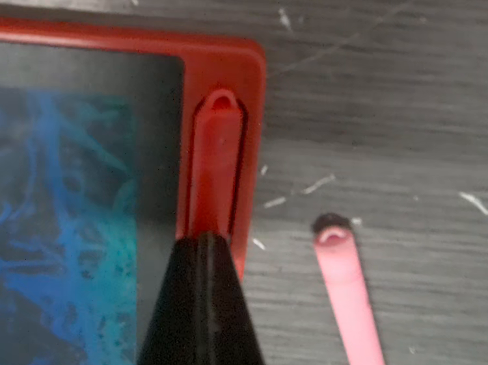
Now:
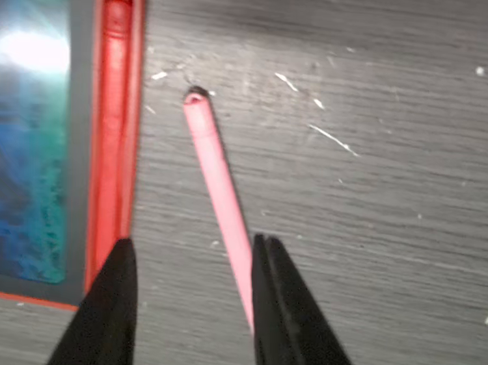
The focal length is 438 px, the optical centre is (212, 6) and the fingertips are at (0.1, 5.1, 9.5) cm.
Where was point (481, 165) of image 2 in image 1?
out of view
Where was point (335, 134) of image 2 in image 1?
out of view
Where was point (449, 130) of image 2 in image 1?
out of view
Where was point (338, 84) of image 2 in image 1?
out of view
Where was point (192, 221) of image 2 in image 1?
[311, 361]
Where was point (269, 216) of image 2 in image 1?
[420, 354]
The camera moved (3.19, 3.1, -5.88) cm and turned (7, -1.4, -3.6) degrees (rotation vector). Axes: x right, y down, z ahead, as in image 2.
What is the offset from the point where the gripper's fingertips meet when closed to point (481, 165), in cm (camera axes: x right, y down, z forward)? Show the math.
Same point in image 1: out of view, so can't triangulate
Depth by eye ≈ 14.9 cm
Right of the camera ≈ 9.2 cm
Down from the camera ≈ 5.1 cm
Offset = (right, down, depth) - fingertips = (9.2, 5.1, 14.9) - (0.1, 5.1, 9.5) = (9.1, 0.0, 5.4) cm
Is that point where the fingertips would close? no
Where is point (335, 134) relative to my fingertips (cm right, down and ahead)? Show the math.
Same point in image 1: out of view, so can't triangulate
Depth by eye ≈ 15.0 cm
Right of the camera ≈ 4.2 cm
Down from the camera ≈ 4.1 cm
Offset = (right, down, depth) - fingertips = (4.2, 4.1, 15.0) - (0.1, 5.1, 9.5) = (4.1, -1.0, 5.5) cm
Is that point where the fingertips would close? no
